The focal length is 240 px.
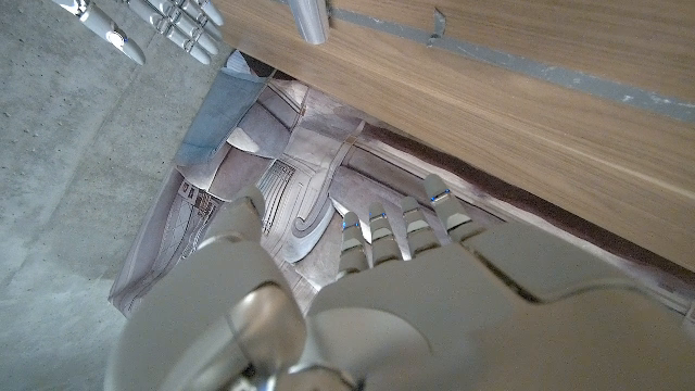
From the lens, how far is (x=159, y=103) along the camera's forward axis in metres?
0.777

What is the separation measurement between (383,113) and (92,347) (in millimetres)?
1409

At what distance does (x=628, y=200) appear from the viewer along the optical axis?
303mm

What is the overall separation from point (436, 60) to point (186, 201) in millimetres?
809

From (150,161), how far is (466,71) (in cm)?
98.3

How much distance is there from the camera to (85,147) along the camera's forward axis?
699 mm

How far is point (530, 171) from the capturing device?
14.86 inches

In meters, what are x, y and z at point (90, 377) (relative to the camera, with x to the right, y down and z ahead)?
(-1.092, 0.700, 1.049)

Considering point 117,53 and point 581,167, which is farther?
point 117,53

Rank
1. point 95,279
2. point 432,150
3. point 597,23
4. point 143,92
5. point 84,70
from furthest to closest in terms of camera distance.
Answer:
1. point 95,279
2. point 143,92
3. point 84,70
4. point 432,150
5. point 597,23

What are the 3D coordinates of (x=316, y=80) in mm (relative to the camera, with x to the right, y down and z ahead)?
(-64, -279, 605)

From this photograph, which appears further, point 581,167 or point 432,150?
point 432,150

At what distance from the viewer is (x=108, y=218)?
82.6cm

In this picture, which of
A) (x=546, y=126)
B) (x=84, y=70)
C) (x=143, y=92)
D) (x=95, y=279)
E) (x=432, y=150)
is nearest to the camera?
(x=546, y=126)

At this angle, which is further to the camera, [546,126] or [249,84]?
[249,84]

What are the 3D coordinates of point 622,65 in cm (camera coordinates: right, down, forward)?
(21.3, -9.5, 18.4)

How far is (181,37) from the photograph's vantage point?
32.4 cm

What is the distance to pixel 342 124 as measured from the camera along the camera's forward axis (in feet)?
2.031

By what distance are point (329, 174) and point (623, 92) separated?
463mm

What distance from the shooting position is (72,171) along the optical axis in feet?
2.300

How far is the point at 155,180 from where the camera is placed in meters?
0.881

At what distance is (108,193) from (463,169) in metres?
1.055

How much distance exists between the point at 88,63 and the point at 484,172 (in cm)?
98.6
